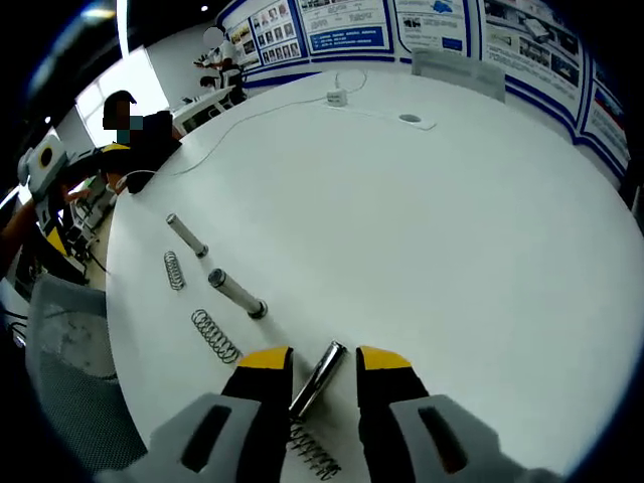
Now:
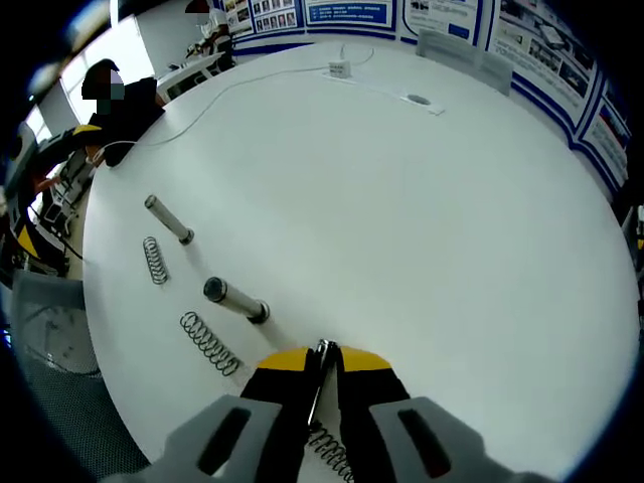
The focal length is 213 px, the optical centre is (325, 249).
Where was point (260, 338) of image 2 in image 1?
[257, 332]
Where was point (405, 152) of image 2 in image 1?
[392, 168]
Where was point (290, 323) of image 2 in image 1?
[283, 318]
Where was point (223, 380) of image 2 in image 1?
[224, 368]
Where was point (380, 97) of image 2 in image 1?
[374, 120]
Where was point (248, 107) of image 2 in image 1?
[256, 139]
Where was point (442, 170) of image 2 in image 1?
[428, 181]
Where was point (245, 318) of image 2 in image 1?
[246, 313]
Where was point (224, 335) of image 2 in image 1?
[228, 330]
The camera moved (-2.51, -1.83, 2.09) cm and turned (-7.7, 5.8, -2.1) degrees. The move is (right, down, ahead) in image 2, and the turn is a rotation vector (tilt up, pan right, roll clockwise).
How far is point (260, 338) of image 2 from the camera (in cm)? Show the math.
Match in image 1: (257, 332)
Lens distortion: too large to triangulate
Depth ≈ 12.6 cm
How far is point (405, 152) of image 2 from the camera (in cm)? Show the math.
Match in image 1: (392, 168)
Lens distortion: too large to triangulate
Depth ≈ 20.0 cm
